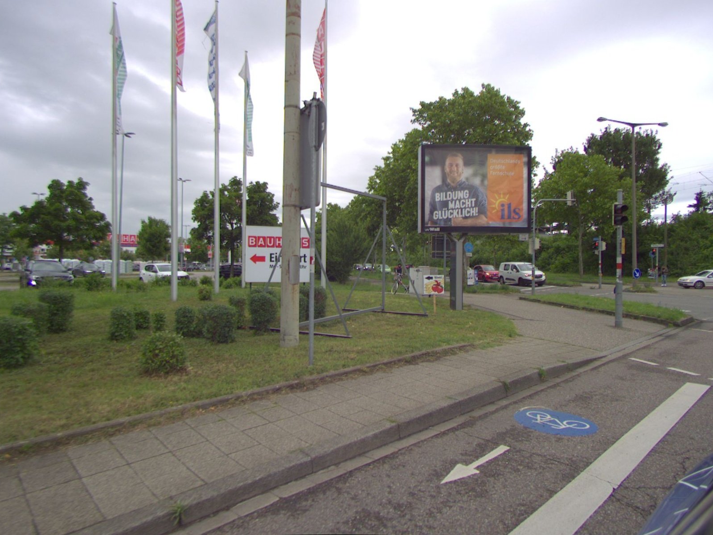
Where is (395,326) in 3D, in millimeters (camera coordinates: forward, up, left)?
(9757, -1232, -840)

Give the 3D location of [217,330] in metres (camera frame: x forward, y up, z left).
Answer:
(7.62, -1.06, 2.43)

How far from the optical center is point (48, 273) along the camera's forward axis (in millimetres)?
19788

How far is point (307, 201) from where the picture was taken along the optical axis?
7.11m

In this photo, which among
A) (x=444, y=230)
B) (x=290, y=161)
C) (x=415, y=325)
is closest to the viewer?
(x=290, y=161)

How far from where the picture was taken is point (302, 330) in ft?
28.7

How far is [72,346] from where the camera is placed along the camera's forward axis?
23.7 feet

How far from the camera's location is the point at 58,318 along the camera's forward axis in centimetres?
826

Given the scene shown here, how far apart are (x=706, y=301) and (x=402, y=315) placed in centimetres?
1640

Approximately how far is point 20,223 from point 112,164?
22.4 m

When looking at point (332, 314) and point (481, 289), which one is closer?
point (332, 314)

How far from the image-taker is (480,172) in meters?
14.8

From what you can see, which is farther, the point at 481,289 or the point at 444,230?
the point at 481,289

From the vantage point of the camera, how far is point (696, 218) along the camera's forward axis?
51.7 metres

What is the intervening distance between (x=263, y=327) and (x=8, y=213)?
3390 centimetres

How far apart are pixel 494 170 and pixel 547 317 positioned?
4912 mm

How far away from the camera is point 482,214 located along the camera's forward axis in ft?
48.6

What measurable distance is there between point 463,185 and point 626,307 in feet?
21.2

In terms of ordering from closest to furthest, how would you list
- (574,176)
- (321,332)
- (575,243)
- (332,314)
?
(321,332), (332,314), (574,176), (575,243)

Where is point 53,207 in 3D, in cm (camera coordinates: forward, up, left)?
(3226, 431, 2279)

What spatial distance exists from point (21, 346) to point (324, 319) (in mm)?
5389

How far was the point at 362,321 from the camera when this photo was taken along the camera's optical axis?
10.4 metres

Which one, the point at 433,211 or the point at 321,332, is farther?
the point at 433,211
